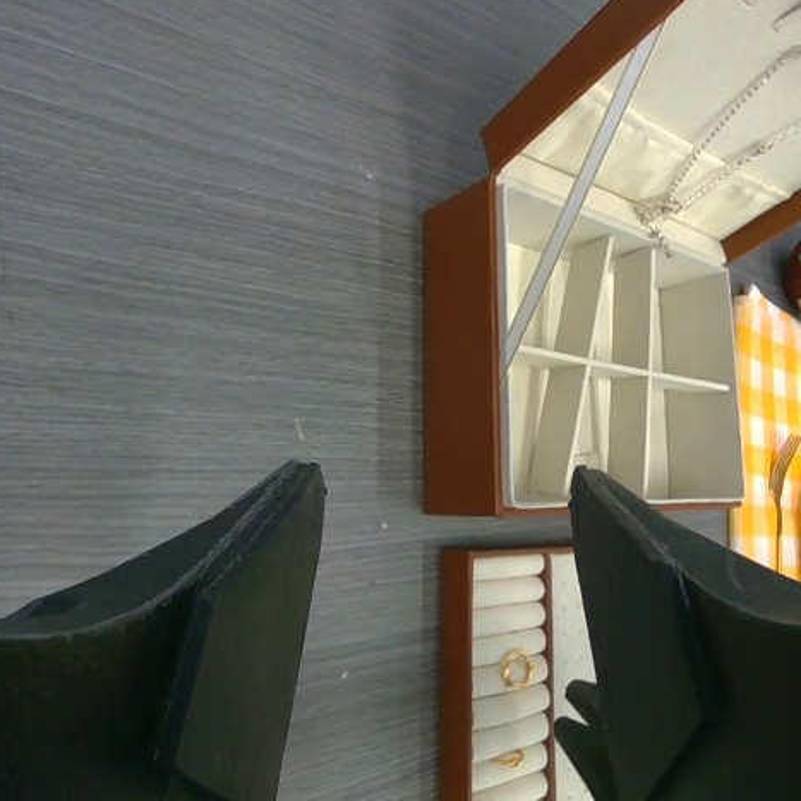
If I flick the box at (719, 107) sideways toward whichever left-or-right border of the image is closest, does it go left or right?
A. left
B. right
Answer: B
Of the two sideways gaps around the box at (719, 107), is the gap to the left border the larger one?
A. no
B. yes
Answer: B
